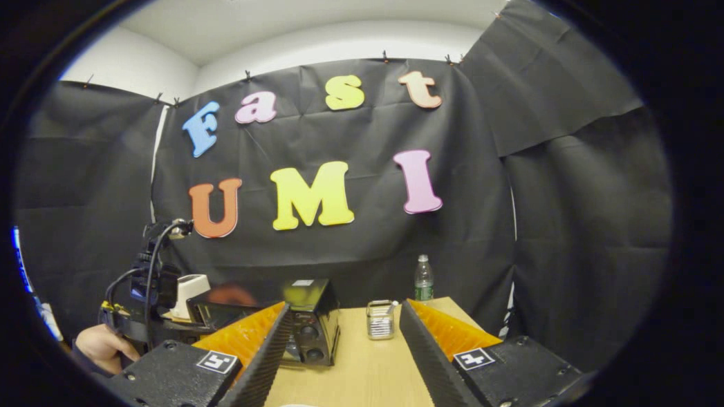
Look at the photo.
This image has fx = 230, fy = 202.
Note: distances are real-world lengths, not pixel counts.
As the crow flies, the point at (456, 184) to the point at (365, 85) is 0.770 metres.
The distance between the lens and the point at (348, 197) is 0.951 metres.
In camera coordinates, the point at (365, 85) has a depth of 1.082 metres.
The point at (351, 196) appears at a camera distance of 0.952 metres.
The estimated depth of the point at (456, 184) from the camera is 0.948 metres.
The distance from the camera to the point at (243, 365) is 0.058 metres.
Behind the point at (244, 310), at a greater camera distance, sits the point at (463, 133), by 0.619 metres.
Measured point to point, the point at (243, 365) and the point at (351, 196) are 0.900 metres apart.
